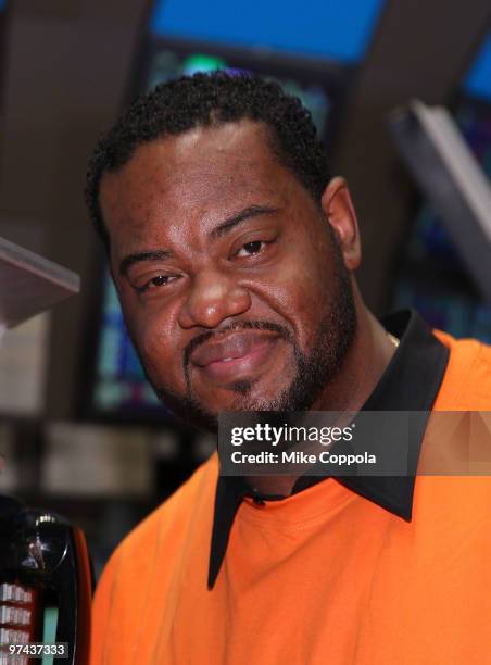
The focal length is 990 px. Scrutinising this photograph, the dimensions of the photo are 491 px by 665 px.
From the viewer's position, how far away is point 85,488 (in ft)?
10.4

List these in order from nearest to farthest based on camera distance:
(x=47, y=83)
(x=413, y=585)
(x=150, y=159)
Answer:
(x=413, y=585), (x=150, y=159), (x=47, y=83)

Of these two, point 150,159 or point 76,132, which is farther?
point 76,132

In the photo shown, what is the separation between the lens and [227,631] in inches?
45.1

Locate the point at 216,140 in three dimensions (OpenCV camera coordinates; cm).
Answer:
(-3, -22, 114)

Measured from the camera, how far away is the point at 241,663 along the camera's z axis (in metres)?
1.10

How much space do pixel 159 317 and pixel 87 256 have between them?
1959 mm

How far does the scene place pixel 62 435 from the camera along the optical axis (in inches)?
126

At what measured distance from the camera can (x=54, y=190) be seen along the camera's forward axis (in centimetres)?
297

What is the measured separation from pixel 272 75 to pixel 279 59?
5 centimetres

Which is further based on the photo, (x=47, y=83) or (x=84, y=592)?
(x=47, y=83)

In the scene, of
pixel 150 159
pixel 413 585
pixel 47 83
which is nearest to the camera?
pixel 413 585

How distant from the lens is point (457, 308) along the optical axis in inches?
129

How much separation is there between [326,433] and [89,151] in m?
1.94

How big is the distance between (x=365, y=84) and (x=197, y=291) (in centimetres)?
204

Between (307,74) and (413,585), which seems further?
(307,74)

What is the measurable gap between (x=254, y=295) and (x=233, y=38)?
1913mm

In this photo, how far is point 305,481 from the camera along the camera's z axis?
3.67ft

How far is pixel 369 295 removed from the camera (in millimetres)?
3277

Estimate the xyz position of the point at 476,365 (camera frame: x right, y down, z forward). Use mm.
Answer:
(264, 38, 1130)

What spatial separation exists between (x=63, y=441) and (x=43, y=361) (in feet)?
0.89

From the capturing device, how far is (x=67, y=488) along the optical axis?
3.16 meters

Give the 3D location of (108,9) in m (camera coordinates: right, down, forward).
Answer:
(-0.38, -0.89, 2.71)
